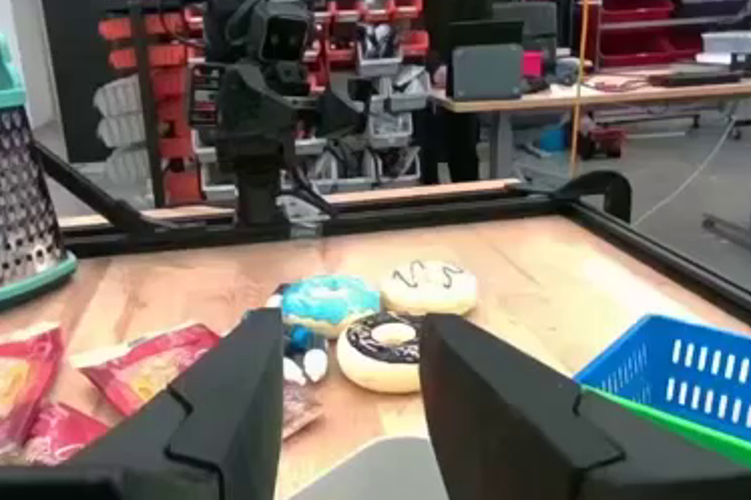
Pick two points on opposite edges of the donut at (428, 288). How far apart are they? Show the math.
Real size ≈ 8.1 cm
Edges: (382, 287), (476, 287)
Size in pixels = 476 - 382 = 94 px
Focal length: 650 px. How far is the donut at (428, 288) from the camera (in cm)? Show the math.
Depth = focal length · real size / size in pixels = 650 · 8.1 / 94 = 56.0 cm
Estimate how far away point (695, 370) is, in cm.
38.2
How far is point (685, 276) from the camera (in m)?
0.564
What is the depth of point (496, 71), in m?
2.288
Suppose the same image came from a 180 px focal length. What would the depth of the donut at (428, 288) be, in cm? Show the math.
Depth = focal length · real size / size in pixels = 180 · 8.1 / 94 = 15.5 cm
